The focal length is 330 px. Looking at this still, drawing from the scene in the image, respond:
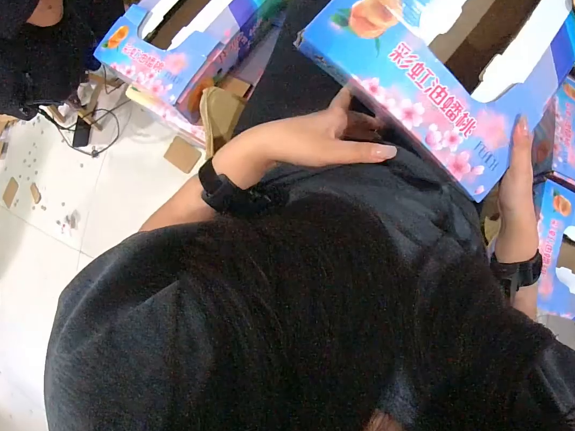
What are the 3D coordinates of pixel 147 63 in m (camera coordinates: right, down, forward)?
(-0.244, -0.252, 0.483)

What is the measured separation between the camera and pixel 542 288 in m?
0.48

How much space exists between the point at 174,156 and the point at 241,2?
580 mm

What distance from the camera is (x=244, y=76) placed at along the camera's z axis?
0.58m

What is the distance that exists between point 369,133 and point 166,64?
351 mm

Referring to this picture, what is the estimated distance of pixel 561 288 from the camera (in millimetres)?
474

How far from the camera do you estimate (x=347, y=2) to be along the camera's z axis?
0.762ft

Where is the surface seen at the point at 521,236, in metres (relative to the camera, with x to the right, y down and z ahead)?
(0.260, 0.029, 0.302)

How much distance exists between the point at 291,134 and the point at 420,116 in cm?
12.2

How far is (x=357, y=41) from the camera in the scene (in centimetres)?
24.8

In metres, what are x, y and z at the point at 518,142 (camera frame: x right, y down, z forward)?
(0.239, -0.072, 0.275)

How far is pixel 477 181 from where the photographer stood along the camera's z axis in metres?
0.30

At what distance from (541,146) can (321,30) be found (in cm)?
60.9

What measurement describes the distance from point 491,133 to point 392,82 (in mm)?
123

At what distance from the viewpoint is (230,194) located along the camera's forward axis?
32.3cm

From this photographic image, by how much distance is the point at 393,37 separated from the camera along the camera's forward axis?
0.804 feet

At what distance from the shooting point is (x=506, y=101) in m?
0.27

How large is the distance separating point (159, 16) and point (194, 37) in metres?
0.12
